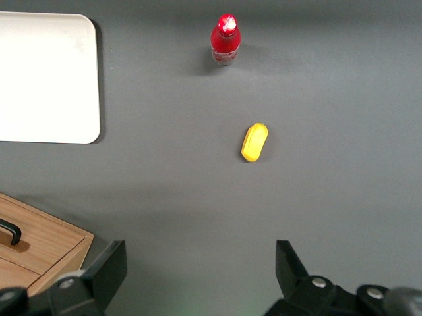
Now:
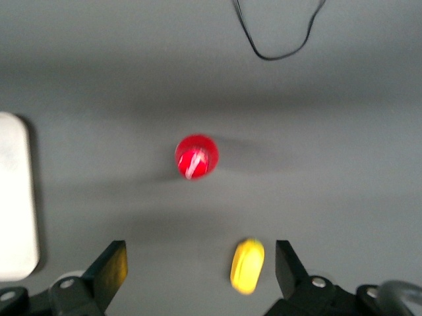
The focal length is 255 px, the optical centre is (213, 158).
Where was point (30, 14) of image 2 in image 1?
out of view
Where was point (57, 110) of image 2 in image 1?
[118, 16]
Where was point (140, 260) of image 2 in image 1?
[174, 137]
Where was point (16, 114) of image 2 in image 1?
[89, 18]
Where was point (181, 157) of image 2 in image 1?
[219, 21]
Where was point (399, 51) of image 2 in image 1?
out of view
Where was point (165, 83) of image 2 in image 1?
out of view
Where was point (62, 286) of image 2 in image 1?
on the gripper
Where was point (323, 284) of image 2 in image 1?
on the gripper
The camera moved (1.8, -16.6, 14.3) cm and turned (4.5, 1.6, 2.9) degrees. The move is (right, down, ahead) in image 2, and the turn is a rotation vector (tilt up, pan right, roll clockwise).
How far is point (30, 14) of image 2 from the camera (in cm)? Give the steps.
In image 1: out of view, so can't triangulate
Depth by eye ~ 37.3 cm
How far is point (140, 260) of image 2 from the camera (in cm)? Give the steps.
In image 1: (174, 137)
Lens distortion: small
Corrected for the turn = (174, 137) rotated by (-4.5, -1.6, -2.9) degrees = (166, 159)
Disparity in y = 159 - 260 = -101 px
Pixels from centre = 159 - 158 = 1 px
Depth = (focal length * move down - pixels from centre * move ahead) / disparity = (255 * (-16.6) - 1 * 14.3) / (-101) = (-4233 - 14.3) / (-101) = -4247.3 / (-101) = 42.1 cm
